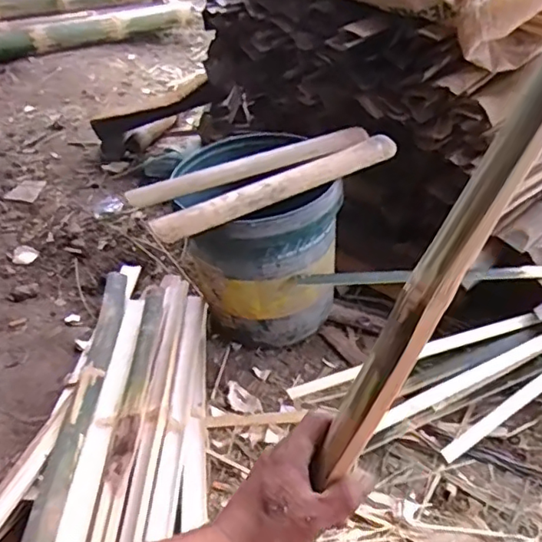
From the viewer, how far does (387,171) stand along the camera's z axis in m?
1.343

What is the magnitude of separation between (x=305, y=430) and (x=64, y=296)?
0.958 meters

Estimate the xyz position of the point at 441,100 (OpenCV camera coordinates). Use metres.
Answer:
(0.347, -0.346, 1.157)

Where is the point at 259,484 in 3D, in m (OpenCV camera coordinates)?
(-0.008, 0.157, 0.419)

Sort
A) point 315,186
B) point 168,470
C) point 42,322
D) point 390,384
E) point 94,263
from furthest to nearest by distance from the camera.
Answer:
point 94,263 > point 42,322 > point 315,186 > point 168,470 > point 390,384

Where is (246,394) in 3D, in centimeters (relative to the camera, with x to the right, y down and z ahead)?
(-4.4, 22.8, 104.5)

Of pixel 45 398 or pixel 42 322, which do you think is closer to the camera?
pixel 45 398

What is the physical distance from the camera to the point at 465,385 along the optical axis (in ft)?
3.231

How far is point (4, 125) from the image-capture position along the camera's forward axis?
6.525ft

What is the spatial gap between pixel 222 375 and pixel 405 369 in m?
0.728

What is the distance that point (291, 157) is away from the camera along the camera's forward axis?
3.449ft

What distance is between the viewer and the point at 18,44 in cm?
248.6

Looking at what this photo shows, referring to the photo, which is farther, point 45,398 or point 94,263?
point 94,263

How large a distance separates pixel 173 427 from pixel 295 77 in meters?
0.914

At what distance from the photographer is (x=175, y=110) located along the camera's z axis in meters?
1.777

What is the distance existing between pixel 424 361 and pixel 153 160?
111.9 centimetres

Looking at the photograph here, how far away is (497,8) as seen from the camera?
1.040m

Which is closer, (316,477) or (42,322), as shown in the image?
(316,477)

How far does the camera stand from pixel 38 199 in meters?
1.580

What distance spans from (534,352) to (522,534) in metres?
0.326

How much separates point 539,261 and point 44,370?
981 mm

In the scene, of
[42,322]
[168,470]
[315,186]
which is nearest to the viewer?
[168,470]

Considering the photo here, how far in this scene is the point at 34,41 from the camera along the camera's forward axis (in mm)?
2503
